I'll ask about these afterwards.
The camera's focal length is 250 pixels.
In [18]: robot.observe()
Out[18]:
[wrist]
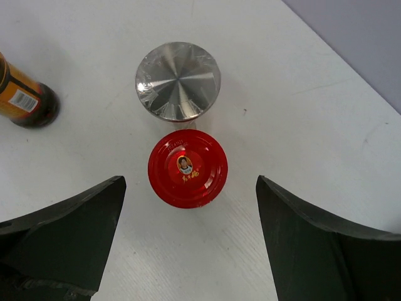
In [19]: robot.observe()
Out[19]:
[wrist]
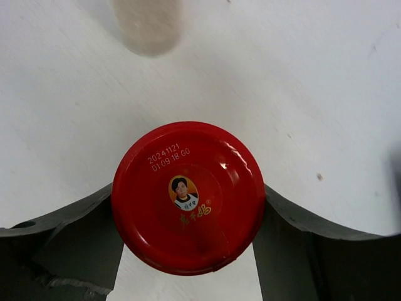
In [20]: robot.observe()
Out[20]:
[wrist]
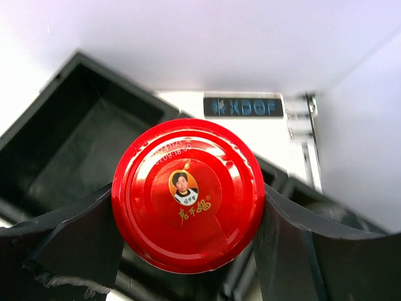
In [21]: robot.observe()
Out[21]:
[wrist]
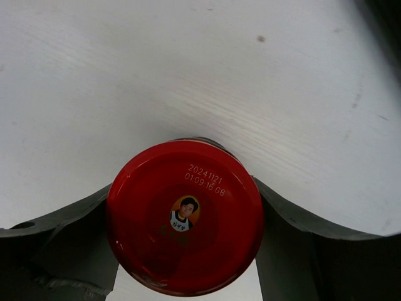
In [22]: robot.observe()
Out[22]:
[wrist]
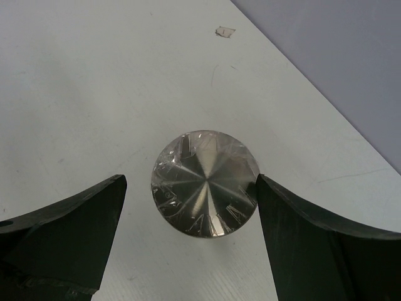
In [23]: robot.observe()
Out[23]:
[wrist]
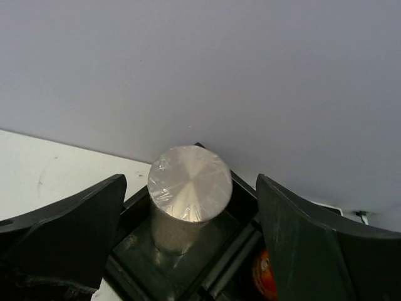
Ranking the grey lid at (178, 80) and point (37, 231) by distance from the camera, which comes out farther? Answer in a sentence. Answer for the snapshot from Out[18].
Ranking the grey lid at (178, 80) and point (37, 231) by depth, the farther comes out as the grey lid at (178, 80).
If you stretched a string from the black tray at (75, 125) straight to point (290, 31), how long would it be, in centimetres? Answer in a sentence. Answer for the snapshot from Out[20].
From the black tray at (75, 125) to point (290, 31) it is 26.0 centimeters.
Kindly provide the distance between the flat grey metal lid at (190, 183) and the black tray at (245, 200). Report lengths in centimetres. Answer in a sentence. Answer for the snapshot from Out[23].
The distance separating the flat grey metal lid at (190, 183) and the black tray at (245, 200) is roughly 13.6 centimeters.
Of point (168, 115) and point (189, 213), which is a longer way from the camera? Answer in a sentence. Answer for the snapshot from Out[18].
Between point (168, 115) and point (189, 213), the greater distance from the camera belongs to point (189, 213).
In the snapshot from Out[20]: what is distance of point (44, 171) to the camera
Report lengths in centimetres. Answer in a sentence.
The camera is separated from point (44, 171) by 28.2 centimeters.
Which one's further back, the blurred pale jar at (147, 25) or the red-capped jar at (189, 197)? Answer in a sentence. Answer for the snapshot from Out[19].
Depth comparison of the blurred pale jar at (147, 25) and the red-capped jar at (189, 197): the farther is the blurred pale jar.
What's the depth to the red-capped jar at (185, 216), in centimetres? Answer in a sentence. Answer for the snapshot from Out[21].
The red-capped jar at (185, 216) has a depth from the camera of 10.7 centimeters.
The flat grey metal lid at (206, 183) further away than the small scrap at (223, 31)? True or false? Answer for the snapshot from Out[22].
false
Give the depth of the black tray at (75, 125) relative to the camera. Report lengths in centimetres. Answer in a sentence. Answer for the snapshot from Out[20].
The camera is separated from the black tray at (75, 125) by 29.5 centimeters.
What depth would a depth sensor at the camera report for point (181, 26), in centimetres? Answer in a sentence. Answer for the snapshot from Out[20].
From where the picture was taken, point (181, 26) is about 22.6 centimeters away.
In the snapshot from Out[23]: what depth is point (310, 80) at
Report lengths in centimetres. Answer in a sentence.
Point (310, 80) sits 21.7 centimeters from the camera.
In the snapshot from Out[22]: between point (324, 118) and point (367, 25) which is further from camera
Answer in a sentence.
Comparing point (324, 118) with point (367, 25), the object at greater depth is point (324, 118).
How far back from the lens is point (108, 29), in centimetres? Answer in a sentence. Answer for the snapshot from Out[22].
Looking through the camera, point (108, 29) is about 38.3 centimeters away.
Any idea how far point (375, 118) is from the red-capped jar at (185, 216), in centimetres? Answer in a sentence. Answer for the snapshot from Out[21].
The segment joining point (375, 118) and the red-capped jar at (185, 216) has a length of 23.9 centimeters.
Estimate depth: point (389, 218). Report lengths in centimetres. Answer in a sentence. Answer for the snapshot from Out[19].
The distance between the lens and point (389, 218) is 27.4 centimeters.
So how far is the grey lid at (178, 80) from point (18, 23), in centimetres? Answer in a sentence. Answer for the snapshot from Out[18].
The straight-line distance between the grey lid at (178, 80) and point (18, 23) is 35.4 centimeters.
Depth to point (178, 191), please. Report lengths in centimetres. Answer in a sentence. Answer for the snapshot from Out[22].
Relative to the camera, point (178, 191) sits at a depth of 14.7 centimeters.
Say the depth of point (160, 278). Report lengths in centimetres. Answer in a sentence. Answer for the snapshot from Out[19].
From where the picture was taken, point (160, 278) is about 23.3 centimeters away.
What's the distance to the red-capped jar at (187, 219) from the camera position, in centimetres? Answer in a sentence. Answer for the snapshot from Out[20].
As far as I can tell, the red-capped jar at (187, 219) is 10.3 centimeters from the camera.
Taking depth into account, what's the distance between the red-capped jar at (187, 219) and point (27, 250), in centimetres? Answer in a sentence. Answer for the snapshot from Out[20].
The vector from the red-capped jar at (187, 219) to point (27, 250) has a length of 5.7 centimeters.
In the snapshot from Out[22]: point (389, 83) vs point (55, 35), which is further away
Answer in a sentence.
In terms of distance to the camera, between point (389, 83) and point (55, 35) the larger belongs to point (55, 35).
